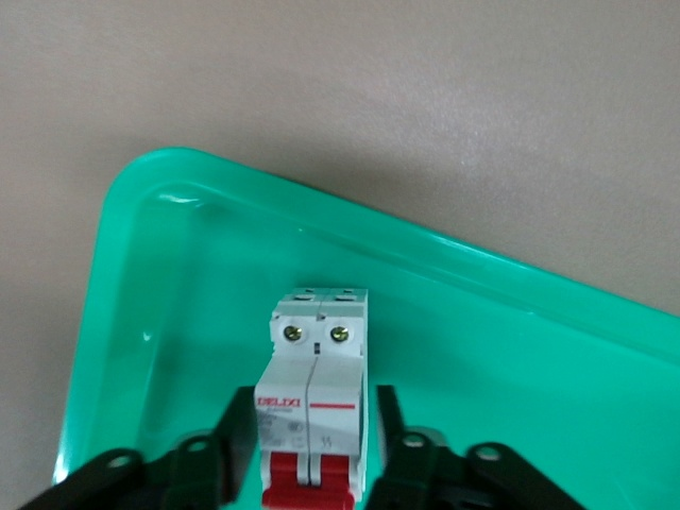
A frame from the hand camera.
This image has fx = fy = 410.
- range to the green plastic tray located at 510,352 (centimeters): 19.4
- line length point 223,239 to point 533,310 (centimeters): 14.8
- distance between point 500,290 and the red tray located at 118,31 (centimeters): No red tray in view
